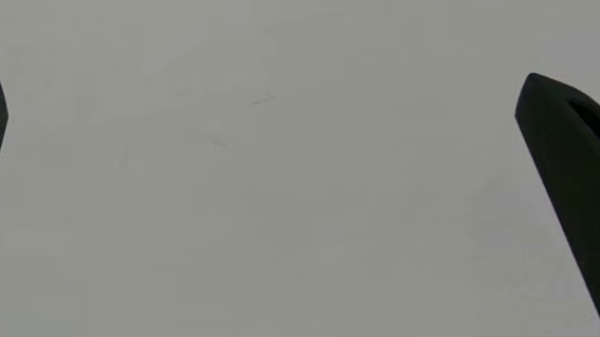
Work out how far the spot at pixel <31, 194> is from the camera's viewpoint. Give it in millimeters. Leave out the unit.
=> 313
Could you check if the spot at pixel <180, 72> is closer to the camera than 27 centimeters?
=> no
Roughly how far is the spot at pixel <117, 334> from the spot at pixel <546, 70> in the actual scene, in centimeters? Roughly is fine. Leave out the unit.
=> 22
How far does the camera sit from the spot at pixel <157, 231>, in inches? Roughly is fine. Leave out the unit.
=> 11
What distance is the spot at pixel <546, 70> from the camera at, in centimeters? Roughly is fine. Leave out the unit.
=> 32
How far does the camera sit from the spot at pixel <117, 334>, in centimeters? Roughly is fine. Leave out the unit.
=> 25
